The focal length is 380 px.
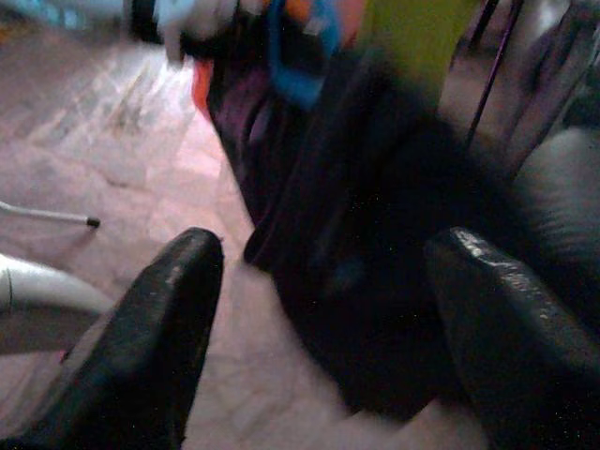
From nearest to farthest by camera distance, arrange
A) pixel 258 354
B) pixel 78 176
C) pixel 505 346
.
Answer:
1. pixel 505 346
2. pixel 258 354
3. pixel 78 176

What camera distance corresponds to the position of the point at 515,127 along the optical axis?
1.055m

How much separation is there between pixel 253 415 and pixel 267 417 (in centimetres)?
3.0

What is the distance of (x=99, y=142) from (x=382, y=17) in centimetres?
101.3

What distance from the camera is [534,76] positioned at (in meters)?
0.975

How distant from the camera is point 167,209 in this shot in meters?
1.052

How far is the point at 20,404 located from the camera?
806mm

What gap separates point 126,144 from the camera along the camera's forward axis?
3.981 ft

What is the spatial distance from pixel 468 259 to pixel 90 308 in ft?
1.606

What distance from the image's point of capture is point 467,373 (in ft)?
0.256

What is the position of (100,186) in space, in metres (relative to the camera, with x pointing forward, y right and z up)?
(1.109, -0.588, 0.099)

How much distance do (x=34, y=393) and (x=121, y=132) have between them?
798 millimetres

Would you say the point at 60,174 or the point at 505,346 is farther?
the point at 60,174

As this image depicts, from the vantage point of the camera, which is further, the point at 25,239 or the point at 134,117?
the point at 134,117

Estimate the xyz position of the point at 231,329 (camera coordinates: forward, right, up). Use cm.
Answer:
(87.2, -15.9, -25.5)

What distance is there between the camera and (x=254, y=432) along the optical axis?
756 millimetres

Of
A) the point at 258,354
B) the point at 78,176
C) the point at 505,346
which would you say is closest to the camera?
the point at 505,346

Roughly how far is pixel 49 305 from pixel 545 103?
1.070 metres

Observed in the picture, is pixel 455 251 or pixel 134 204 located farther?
pixel 134 204

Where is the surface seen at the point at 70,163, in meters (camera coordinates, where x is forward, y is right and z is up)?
(1.166, -0.713, 0.175)

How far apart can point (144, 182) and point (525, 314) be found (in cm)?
117.1

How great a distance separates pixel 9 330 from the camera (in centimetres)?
37.4

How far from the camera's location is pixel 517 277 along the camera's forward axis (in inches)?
2.77
